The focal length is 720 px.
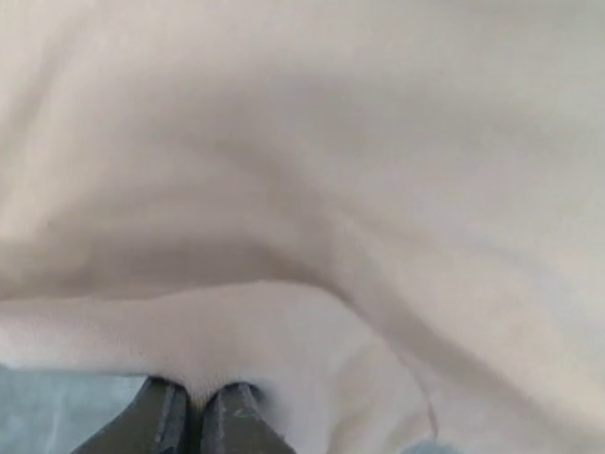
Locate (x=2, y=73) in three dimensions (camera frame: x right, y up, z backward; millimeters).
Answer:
(-103, 53, -240)

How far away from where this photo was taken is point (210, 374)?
12.6 centimetres

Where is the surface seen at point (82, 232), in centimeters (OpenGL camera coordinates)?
(-8.3, -0.2, -26.4)

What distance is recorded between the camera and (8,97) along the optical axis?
0.243 meters

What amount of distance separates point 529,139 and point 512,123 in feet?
0.034

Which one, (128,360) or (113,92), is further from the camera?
(113,92)

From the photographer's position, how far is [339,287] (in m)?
0.296

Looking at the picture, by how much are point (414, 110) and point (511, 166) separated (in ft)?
0.159

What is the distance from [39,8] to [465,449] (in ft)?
0.863

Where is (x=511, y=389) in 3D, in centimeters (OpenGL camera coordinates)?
(9.5, -7.5, -33.3)

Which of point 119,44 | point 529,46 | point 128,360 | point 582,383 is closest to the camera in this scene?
point 128,360

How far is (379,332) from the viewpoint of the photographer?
30.7cm

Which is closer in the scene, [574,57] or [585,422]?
[574,57]

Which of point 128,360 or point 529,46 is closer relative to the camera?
point 128,360

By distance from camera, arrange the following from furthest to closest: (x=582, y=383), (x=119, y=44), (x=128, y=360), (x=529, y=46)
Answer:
(x=582, y=383) → (x=529, y=46) → (x=119, y=44) → (x=128, y=360)

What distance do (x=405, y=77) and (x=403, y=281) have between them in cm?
8.3

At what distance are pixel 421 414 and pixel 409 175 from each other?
111 millimetres

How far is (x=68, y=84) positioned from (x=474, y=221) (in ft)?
0.549

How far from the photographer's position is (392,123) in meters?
0.278

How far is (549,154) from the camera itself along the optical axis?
29.7cm

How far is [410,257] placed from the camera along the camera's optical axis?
0.980 ft

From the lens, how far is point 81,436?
11.50 inches

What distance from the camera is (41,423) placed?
11.25 inches
